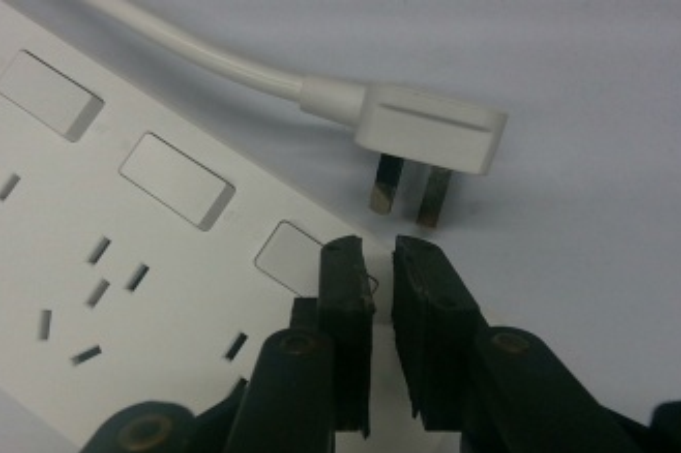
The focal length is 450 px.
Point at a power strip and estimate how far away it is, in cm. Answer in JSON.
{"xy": [110, 249], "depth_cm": 11.6}
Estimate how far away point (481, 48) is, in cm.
14.4
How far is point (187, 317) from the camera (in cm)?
11.4
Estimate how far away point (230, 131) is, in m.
0.142
